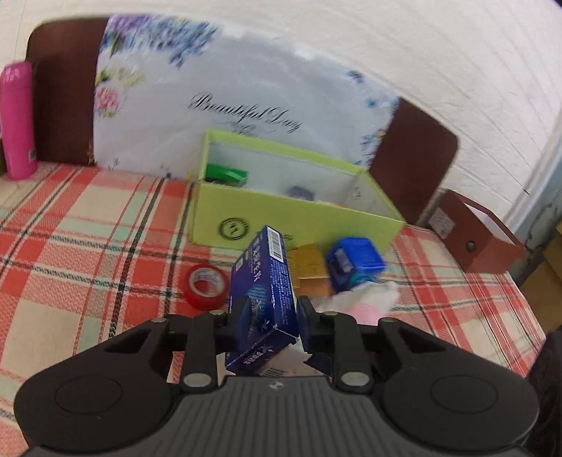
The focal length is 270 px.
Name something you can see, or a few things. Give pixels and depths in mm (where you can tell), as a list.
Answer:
- dark blue carton [264,288]
- pink bottle [17,119]
- light green box [297,216]: 303 mm
- brown box [476,241]: 461 mm
- red tape roll [205,285]: 256 mm
- green packet [225,173]: 357 mm

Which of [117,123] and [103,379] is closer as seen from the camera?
[103,379]

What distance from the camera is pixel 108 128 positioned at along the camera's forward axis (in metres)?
0.327

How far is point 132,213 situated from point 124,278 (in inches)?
4.12

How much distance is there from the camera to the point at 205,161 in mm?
291

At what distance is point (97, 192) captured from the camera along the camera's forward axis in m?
0.312

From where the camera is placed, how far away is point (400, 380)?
56 mm

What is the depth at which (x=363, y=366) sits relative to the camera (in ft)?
0.213

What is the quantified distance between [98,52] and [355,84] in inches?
15.49

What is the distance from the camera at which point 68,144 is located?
0.322 meters

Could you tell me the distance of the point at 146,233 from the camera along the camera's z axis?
29.1 cm

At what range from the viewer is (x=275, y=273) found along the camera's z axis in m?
0.149

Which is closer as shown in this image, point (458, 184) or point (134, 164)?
point (134, 164)

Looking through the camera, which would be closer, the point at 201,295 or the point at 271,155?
the point at 201,295

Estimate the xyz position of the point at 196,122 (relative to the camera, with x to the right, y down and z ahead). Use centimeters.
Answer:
(-12.4, -15.7, 36.2)

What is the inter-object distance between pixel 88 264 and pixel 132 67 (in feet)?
0.883

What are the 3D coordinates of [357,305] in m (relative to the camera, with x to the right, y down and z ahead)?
(0.079, 0.078, 0.257)

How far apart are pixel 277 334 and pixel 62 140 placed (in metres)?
0.456
